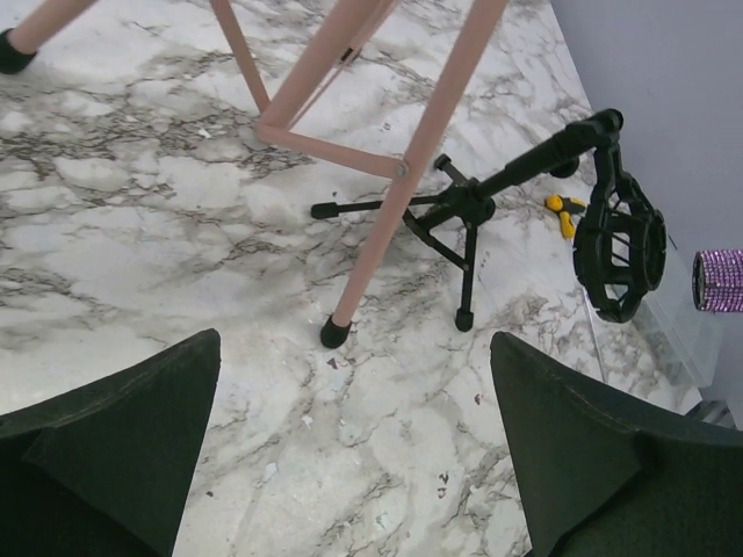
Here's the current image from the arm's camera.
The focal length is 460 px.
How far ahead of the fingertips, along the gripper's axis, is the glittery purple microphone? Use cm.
9.1 centimeters
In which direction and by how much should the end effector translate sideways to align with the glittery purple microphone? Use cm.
right 20.3 centimeters
